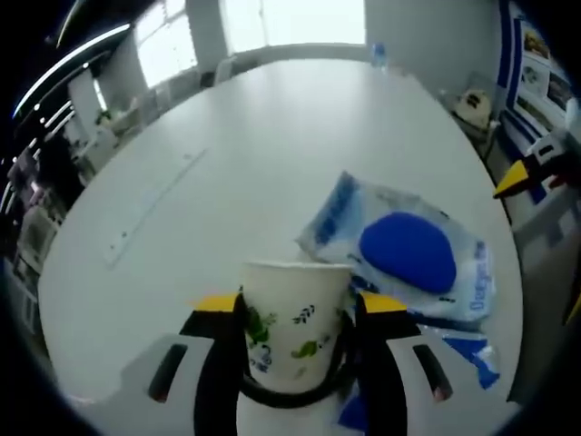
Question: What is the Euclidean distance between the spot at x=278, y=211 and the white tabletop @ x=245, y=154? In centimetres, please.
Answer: 14.3 centimetres

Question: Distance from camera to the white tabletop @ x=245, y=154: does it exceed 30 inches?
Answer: No

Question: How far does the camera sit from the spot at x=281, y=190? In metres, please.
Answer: 0.242 metres

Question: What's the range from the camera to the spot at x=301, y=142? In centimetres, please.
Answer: 31.3 centimetres

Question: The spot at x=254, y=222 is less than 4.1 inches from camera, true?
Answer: No

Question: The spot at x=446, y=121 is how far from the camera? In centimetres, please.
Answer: 38.1 centimetres

